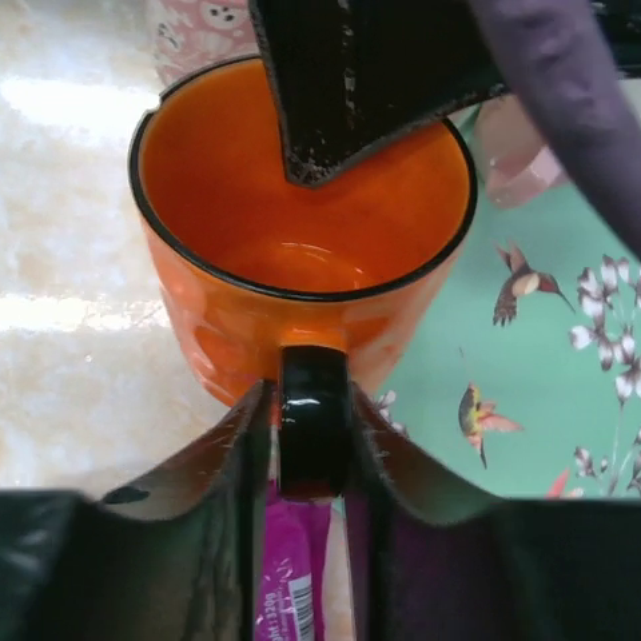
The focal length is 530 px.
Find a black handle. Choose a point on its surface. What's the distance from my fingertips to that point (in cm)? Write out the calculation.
Where the fingertips would meet: pixel (305, 396), depth ≈ 14.9 cm
Black handle: pixel (314, 414), depth ≈ 12.2 cm
Forward = object depth − fingertip depth = 12.2 − 14.9 = -2.7 cm
Right of the fingertips ≈ 0.3 cm
Down from the fingertips ≈ 0.1 cm
Distance = √(forward² + right² + down²) = √((-2.7)² + 0.3² + 0.1²) = 2.7 cm
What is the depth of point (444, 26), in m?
0.118
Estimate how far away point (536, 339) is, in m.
0.374
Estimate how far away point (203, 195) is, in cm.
17.2
